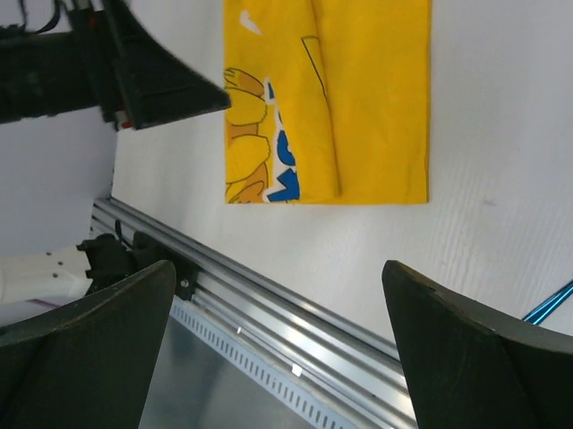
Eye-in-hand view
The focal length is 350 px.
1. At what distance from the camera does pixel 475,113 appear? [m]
0.323 meters
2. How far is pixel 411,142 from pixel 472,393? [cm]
31.4 centimeters
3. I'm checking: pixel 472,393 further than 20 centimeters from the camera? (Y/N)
N
